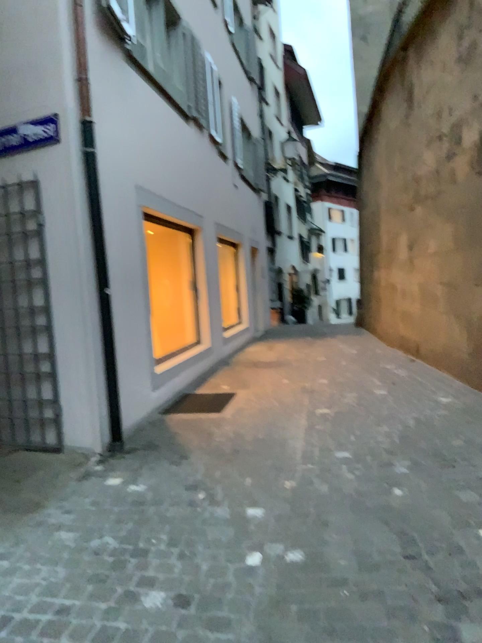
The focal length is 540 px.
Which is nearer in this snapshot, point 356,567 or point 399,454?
point 356,567

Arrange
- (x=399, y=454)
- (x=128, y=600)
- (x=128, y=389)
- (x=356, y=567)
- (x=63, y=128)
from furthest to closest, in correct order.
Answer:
(x=128, y=389)
(x=63, y=128)
(x=399, y=454)
(x=356, y=567)
(x=128, y=600)

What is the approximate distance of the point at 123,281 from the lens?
427 cm

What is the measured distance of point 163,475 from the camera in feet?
12.1

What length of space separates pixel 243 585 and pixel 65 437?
7.81ft

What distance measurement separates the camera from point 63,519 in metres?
3.03

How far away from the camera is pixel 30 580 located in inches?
94.3

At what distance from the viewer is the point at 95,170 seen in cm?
402

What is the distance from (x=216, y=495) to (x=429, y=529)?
4.14ft

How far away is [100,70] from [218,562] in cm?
360

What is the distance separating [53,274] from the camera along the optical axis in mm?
4172

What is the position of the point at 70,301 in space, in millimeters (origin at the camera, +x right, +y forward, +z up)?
(-1305, 4117, 100)

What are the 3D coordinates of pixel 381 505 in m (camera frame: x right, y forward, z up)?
(0.79, 2.99, -1.06)

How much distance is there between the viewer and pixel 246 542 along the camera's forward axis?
267 centimetres

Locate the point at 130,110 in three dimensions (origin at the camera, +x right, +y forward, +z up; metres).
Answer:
(-0.93, 4.53, 1.73)

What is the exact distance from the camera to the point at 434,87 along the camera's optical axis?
5.32 feet

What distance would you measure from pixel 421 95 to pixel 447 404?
12.5ft

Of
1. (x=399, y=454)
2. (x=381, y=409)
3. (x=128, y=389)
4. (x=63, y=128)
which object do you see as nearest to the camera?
(x=399, y=454)

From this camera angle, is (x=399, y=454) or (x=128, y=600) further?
(x=399, y=454)

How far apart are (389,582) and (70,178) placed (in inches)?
133

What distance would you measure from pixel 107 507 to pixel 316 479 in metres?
1.31

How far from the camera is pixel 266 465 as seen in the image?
3789mm
